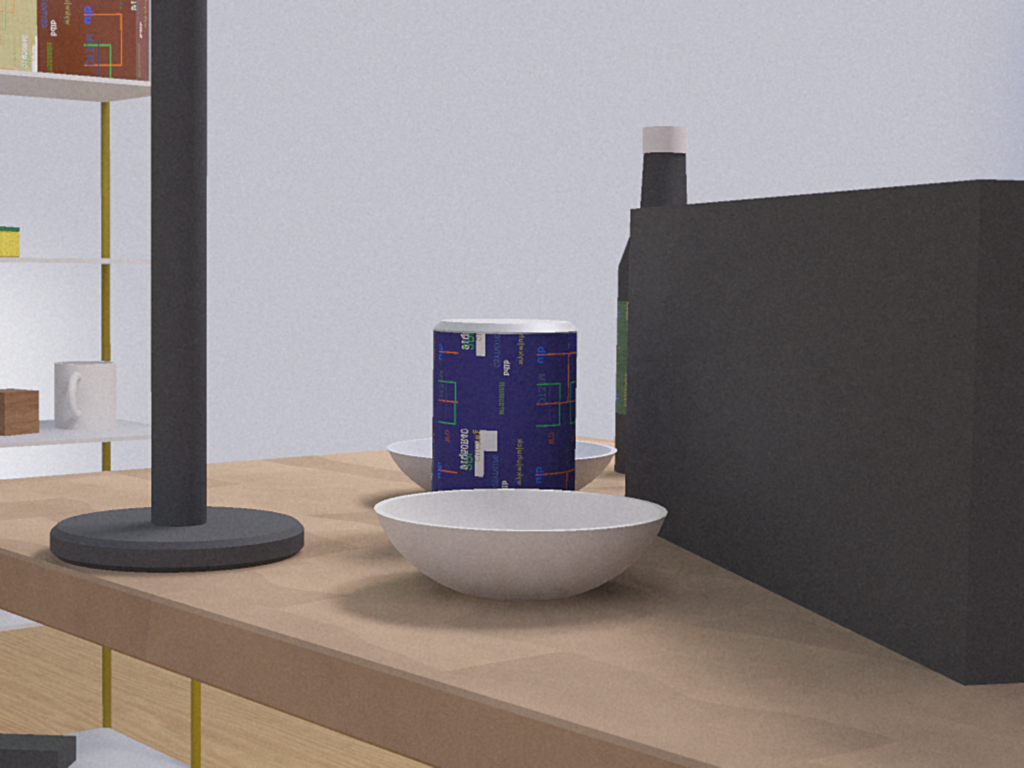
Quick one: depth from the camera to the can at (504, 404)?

About 33.7 inches.

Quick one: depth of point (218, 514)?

About 33.7 inches.

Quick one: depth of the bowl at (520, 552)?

About 27.1 inches.

